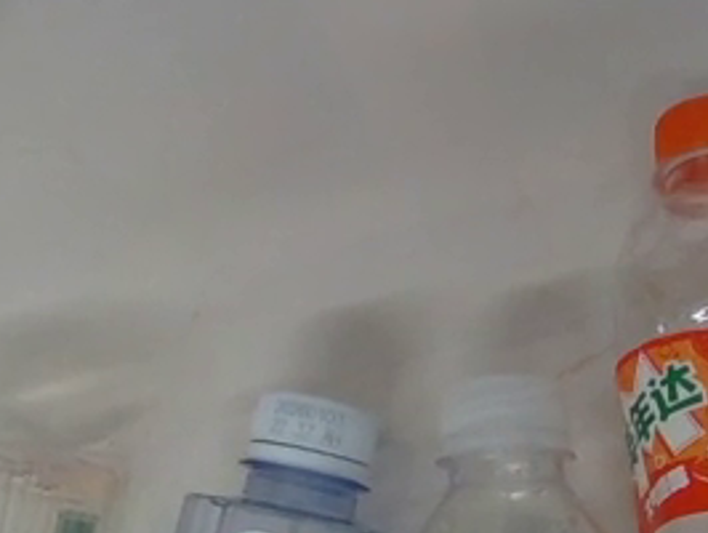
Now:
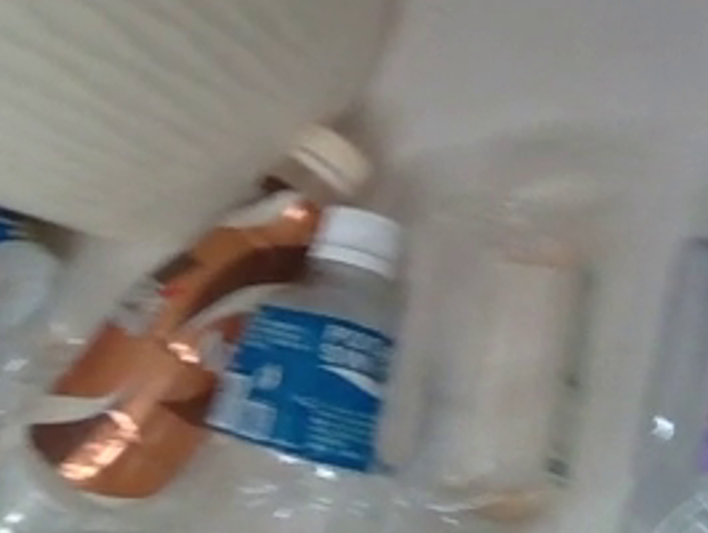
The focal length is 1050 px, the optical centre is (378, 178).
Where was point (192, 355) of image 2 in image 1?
out of view
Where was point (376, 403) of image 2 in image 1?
out of view
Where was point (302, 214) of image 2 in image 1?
out of view
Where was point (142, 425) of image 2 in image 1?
out of view
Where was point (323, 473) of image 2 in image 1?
out of view
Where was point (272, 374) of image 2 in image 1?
out of view
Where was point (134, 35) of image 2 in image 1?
out of view
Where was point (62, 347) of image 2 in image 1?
out of view
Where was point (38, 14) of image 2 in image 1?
out of view
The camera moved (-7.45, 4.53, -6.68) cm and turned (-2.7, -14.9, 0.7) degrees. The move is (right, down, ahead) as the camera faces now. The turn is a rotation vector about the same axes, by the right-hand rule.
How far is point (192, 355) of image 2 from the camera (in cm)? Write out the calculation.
Match in image 1: out of view, so can't triangulate
Estimated depth: about 38.2 cm
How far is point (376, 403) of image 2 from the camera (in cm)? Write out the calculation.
Match in image 1: out of view, so can't triangulate
Estimated depth: about 35.0 cm
